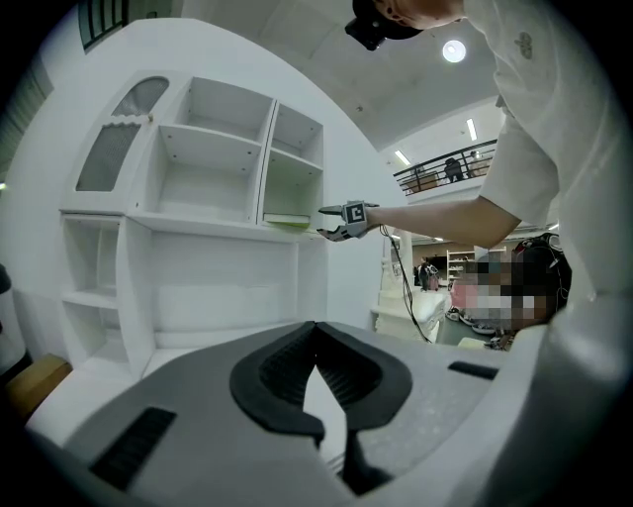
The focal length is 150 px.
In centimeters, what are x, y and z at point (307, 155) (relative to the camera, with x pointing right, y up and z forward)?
(-5.3, 54.0, 75.5)

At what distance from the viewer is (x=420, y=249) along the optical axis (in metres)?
5.681

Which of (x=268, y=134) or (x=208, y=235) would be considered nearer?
(x=268, y=134)

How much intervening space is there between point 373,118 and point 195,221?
16.905 ft

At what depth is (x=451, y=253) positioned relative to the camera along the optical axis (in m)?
4.646

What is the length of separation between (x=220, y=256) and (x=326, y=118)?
4.338ft

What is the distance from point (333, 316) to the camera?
911 mm

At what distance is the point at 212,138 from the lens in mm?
381

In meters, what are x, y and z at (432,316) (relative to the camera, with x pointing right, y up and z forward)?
(0.907, -0.504, 0.941)

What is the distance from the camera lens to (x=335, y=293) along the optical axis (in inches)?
36.78

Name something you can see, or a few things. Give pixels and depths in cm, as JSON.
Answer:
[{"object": "book", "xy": [288, 218], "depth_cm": 50.1}]

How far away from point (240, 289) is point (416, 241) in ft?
20.735

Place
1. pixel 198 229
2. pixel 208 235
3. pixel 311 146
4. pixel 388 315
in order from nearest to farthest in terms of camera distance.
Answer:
pixel 198 229, pixel 208 235, pixel 311 146, pixel 388 315

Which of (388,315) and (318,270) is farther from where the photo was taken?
(388,315)

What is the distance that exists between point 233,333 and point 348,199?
1.093m

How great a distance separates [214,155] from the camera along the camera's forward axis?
0.471m

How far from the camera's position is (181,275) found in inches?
19.17

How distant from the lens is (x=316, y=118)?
941mm
